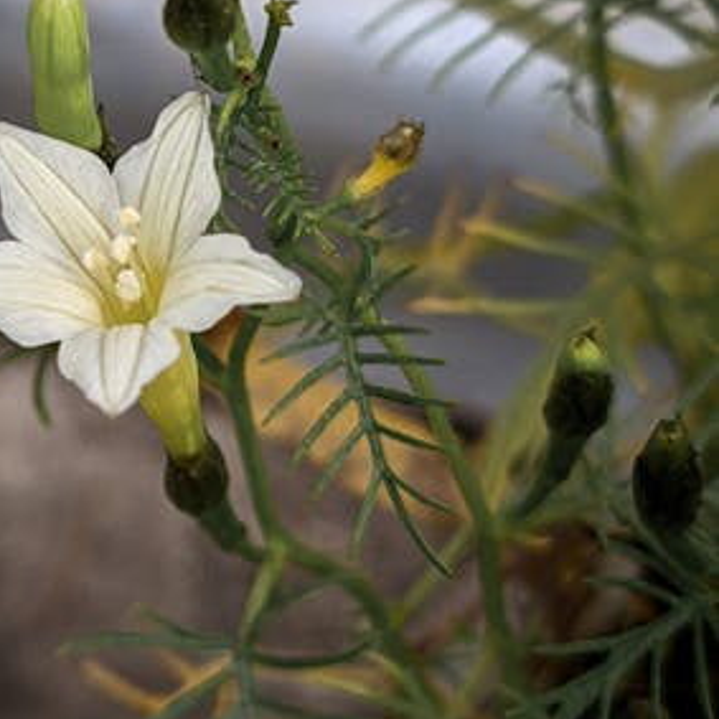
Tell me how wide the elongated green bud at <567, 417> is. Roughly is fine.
3 mm
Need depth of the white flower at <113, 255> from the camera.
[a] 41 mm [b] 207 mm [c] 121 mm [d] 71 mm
b
